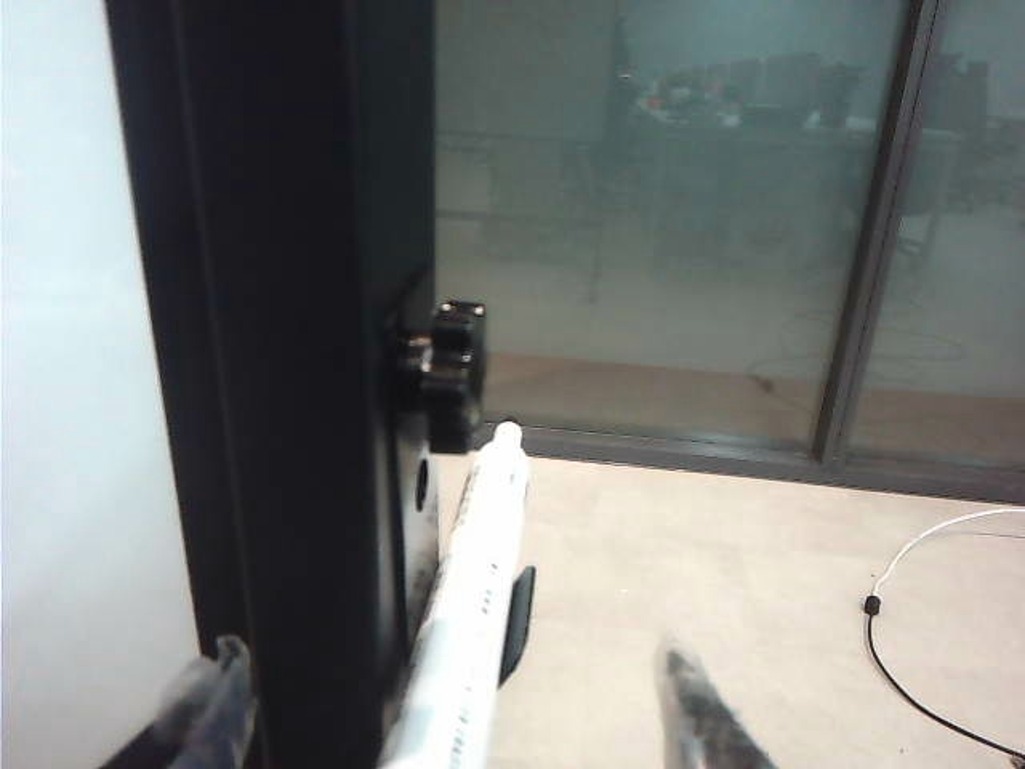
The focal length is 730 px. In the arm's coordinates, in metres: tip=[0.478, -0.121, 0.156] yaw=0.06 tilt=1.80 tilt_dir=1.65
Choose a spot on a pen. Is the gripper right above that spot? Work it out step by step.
Pen: pixel (473, 593)
Spot straight below the gripper: (448, 757)
Gap right in the image ~ 0.000 m
Gap up in the image ~ 0.033 m
Image right, in the arm's axes = (cos(yaw), sin(yaw)) = (cos(0.06), sin(0.06)) = (0.998, 0.060)
Image up, in the arm's axes = (-sin(yaw), cos(yaw)) = (-0.060, 0.998)
Move = gap right * image right + gap up * image up = 0.000 * (0.998, 0.060) + 0.033 * (-0.060, 0.998) = (-0.002, 0.033) m
Target = tip + move = (0.478, -0.121) + (-0.002, 0.033) = (0.476, -0.088) m
Distance to move = sqrt((-0.002)**2 + 0.033**2) = 0.033 m
Lined up (within 0.02 m)? 0.033 >= 0.02, so no
